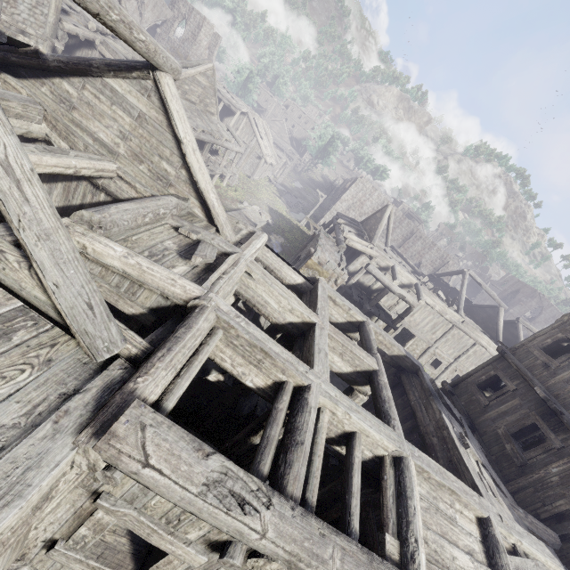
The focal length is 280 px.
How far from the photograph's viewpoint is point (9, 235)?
3.79 metres

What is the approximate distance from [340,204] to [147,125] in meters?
30.6

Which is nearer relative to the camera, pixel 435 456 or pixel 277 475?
pixel 277 475

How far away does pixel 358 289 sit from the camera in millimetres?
21781

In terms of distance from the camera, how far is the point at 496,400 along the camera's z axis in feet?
36.4

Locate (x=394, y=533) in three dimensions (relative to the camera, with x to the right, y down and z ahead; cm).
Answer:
(163, 367, 421)

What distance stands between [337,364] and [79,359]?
17.7 ft

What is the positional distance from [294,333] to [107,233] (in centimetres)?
431

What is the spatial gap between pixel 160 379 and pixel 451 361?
25.9 metres

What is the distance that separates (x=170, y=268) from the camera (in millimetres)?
4996

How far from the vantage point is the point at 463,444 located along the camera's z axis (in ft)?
23.4

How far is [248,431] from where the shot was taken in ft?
17.7

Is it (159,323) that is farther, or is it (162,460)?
(159,323)

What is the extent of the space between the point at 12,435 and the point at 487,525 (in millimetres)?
7414

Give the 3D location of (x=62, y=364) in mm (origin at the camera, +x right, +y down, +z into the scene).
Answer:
(-2420, 868, 3104)

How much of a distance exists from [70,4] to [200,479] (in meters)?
29.8

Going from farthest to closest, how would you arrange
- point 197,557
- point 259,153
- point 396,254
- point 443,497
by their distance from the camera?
point 259,153, point 396,254, point 443,497, point 197,557

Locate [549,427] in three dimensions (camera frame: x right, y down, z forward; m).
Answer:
(8.58, 4.60, 9.23)

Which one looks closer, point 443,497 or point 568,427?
point 443,497

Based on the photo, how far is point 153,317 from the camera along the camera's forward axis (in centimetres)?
470

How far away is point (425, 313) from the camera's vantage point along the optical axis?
22516 millimetres

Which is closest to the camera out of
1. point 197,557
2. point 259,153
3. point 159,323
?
point 197,557

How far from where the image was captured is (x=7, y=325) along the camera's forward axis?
3.07m
